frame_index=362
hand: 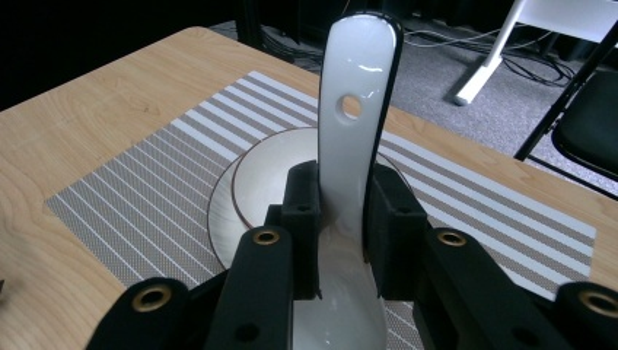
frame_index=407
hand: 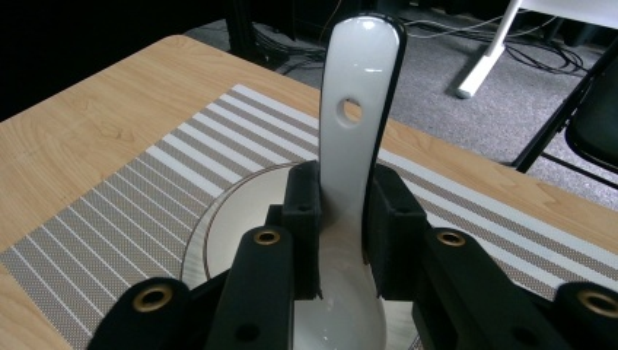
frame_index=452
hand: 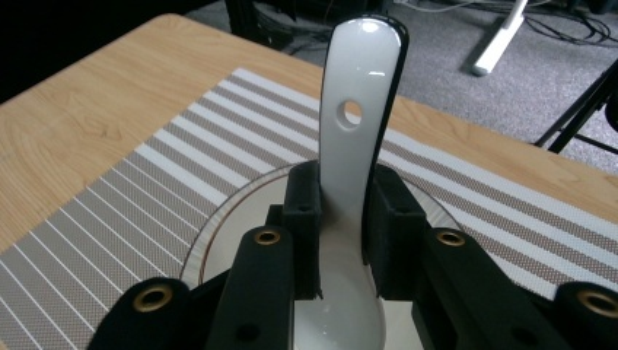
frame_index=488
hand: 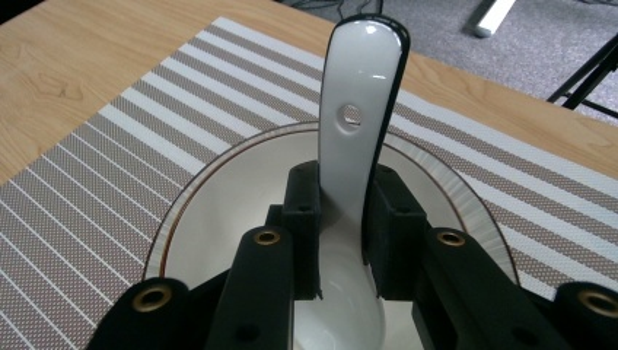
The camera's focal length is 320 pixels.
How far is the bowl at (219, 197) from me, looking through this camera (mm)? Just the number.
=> 138
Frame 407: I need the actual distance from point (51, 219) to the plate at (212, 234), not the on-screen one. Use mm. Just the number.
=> 201
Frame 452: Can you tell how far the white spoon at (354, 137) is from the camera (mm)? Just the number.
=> 88
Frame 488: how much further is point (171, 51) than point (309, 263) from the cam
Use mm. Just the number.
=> 213
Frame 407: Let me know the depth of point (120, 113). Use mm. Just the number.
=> 388
